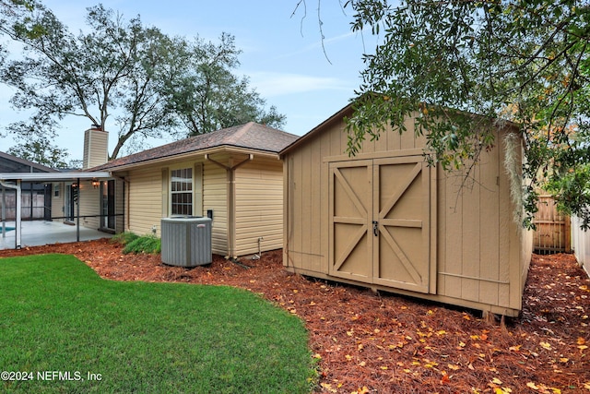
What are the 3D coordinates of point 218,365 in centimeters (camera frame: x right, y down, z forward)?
(-68, 150, 270)

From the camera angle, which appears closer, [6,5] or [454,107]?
[454,107]

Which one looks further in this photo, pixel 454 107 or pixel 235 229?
pixel 235 229

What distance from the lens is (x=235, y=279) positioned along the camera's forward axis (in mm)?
5871

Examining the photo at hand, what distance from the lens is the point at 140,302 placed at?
4.32m

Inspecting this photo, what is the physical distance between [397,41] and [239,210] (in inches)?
212

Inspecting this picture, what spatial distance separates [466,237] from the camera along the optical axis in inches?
156

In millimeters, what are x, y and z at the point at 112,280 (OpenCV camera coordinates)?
(-3285, 1514, 5492)

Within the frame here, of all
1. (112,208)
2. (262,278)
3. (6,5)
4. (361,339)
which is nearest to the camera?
(361,339)

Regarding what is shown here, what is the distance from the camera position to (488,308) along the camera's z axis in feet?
12.5

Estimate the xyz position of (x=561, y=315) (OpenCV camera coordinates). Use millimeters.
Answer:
(3549, 1569, 4047)

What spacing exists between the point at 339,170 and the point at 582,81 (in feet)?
10.1

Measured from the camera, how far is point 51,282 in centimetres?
513

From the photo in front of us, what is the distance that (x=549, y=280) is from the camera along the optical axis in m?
5.68

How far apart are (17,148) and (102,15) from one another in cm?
1058

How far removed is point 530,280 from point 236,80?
20348 millimetres

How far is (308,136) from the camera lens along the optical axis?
18.0ft

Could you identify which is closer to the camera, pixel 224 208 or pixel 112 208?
pixel 224 208

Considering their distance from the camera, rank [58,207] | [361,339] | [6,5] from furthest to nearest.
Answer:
[58,207] → [6,5] → [361,339]

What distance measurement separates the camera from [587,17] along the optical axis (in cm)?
201

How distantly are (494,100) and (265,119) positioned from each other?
1921 cm

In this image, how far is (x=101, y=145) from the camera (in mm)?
14250

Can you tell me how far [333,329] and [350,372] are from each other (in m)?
0.88
